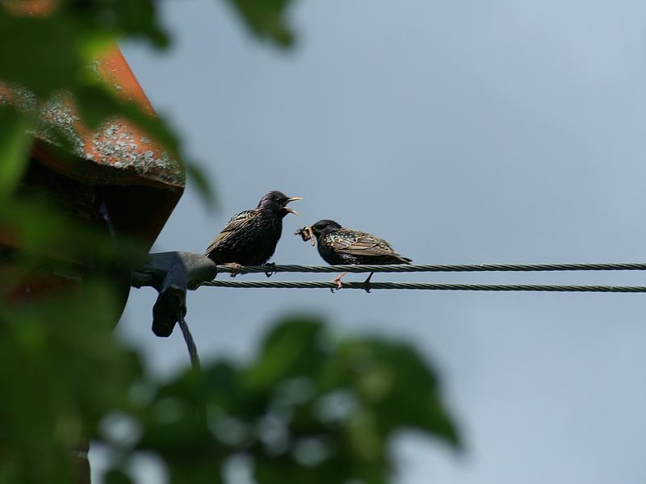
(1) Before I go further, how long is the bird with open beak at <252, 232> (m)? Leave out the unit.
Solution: 0.19
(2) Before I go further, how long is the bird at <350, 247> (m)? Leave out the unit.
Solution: 0.21
